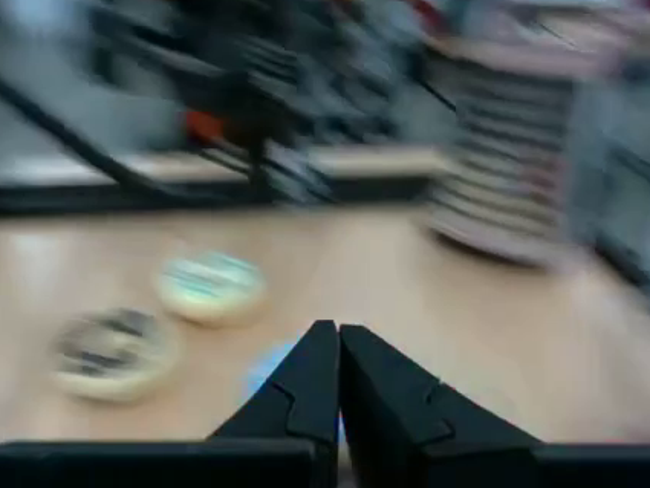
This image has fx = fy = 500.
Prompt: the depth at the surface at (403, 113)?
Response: The depth is 229.9 cm.

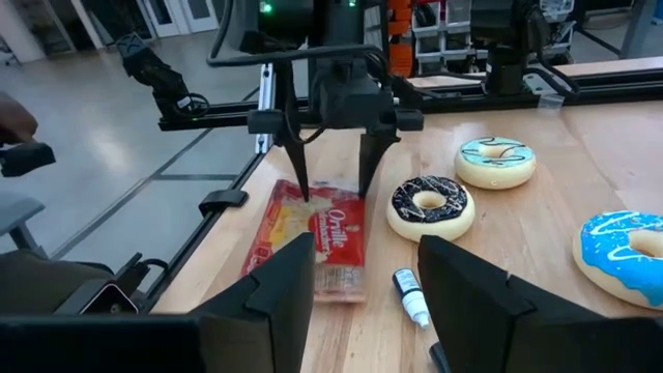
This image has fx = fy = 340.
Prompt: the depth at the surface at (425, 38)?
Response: The depth is 201.3 cm.

